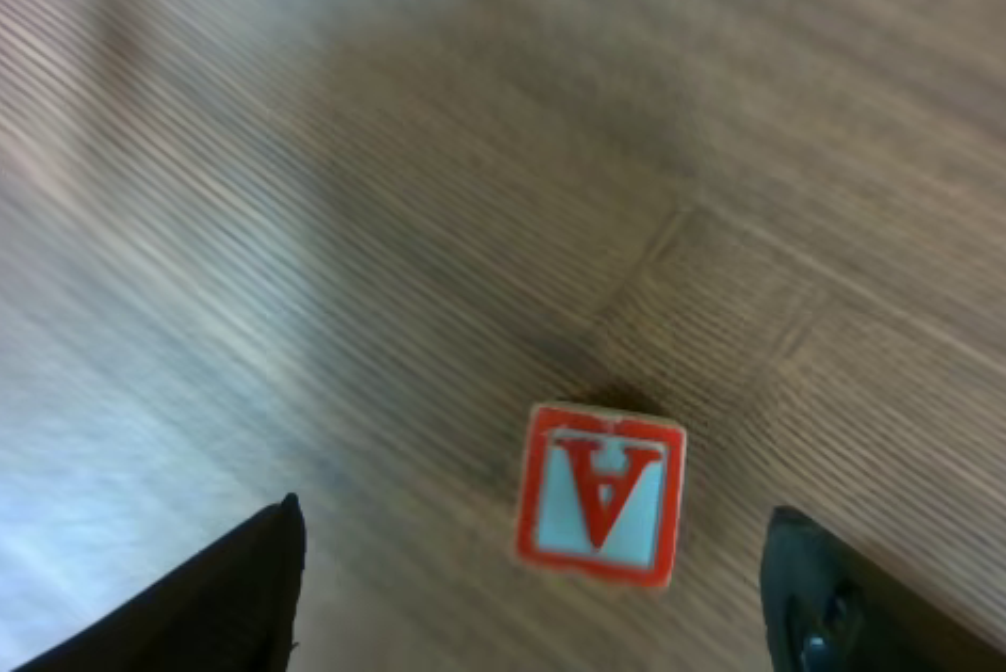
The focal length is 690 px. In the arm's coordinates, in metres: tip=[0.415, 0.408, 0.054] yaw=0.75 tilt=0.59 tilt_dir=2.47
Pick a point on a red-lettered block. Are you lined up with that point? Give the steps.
Red-lettered block: pixel (604, 455)
Where the gripper would land: (551, 502)
Error right in the picture ≈ 0.010 m
Error up in the picture ≈ 0.009 m
Picture right, in the arm's axes = (cos(yaw), sin(yaw)) = (cos(0.75), sin(0.75)) = (0.732, 0.682)
Picture up, in the arm's axes = (-sin(yaw), cos(yaw)) = (-0.682, 0.732)
Move = error right · picture right + error up · picture up = 0.010 · (0.732, 0.682) + 0.009 · (-0.682, 0.732) = (0.001, 0.013) m
Goal = tip + move = (0.415, 0.408) + (0.001, 0.013) = (0.416, 0.421) m
Distance to move = √(0.001² + 0.013²) = 0.013 m
Lined up (within 0.02 m)? 0.013 < 0.02, so yes
